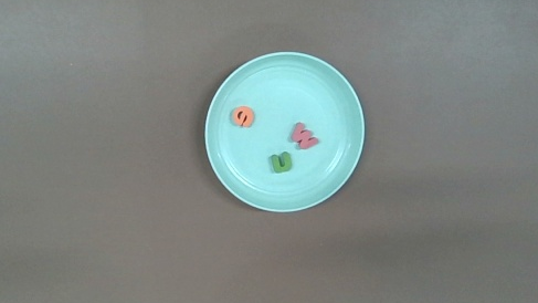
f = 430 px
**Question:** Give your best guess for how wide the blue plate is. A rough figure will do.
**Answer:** 20 centimetres

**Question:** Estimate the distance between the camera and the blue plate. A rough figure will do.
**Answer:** 54 centimetres

